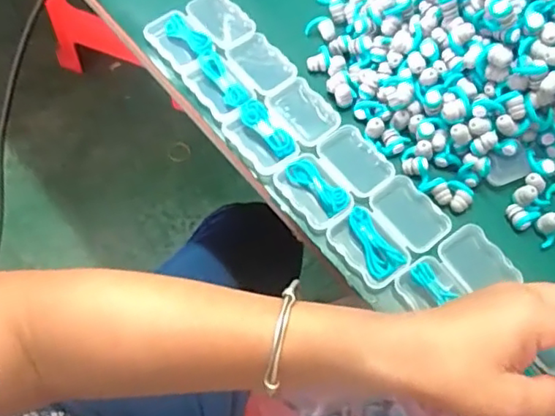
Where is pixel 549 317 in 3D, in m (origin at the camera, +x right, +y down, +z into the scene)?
(0.132, 0.053, 0.264)

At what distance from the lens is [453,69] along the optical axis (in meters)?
0.39

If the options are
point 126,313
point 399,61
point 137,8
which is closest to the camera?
point 126,313

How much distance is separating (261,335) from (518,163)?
0.24m

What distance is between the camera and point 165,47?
1.509 feet

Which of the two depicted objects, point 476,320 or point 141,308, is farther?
point 141,308

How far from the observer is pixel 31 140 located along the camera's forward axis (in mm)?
1302

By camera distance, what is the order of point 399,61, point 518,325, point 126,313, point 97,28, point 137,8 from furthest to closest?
point 97,28 → point 137,8 → point 399,61 → point 126,313 → point 518,325

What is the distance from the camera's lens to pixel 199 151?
48.94 inches

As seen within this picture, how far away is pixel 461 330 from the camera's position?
0.888 feet

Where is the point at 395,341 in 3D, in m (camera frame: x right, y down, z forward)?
(0.060, 0.066, 0.278)

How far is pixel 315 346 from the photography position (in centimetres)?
28.4

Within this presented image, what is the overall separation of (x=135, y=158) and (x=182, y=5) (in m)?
0.83

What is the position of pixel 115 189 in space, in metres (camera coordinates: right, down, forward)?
(-0.352, -0.041, 1.291)

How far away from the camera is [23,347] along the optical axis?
0.960 ft

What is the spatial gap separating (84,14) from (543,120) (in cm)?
109.8

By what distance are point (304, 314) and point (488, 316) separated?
0.309 feet

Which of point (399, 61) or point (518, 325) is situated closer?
point (518, 325)

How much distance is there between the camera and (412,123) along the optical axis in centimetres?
41.6

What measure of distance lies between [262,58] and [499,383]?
30.4 cm

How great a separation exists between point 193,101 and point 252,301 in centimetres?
19.8

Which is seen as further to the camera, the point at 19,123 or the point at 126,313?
the point at 19,123

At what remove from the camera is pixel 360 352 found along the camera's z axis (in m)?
0.28
